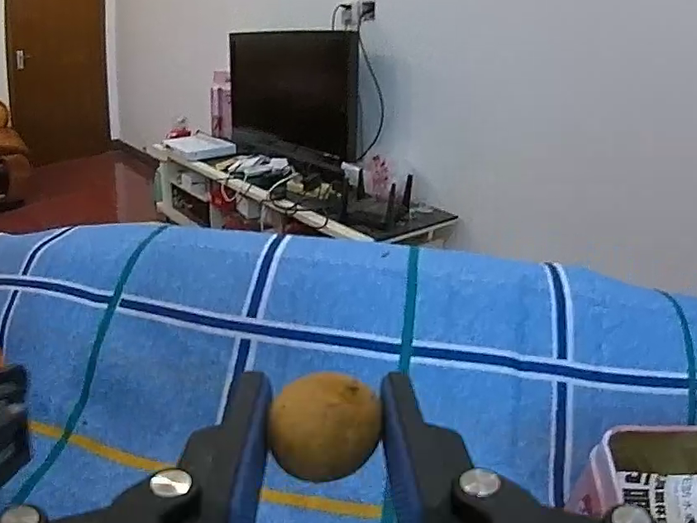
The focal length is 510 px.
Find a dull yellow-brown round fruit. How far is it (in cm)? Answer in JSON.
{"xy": [326, 426], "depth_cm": 10.2}
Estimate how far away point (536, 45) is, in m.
1.177
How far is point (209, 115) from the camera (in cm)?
269.6
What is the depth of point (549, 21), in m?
1.121
